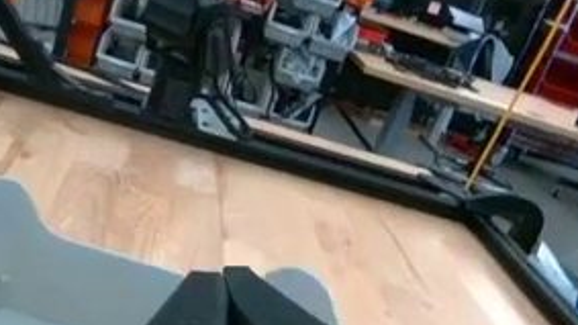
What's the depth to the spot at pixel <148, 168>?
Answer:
62.1 centimeters.
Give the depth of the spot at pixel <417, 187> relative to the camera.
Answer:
81.1 centimeters.
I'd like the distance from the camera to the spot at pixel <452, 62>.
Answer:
374.7 centimeters.
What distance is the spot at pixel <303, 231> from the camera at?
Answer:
61.6 centimeters.
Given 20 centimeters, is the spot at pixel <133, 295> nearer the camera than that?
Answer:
No.
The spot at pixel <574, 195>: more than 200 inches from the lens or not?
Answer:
No.
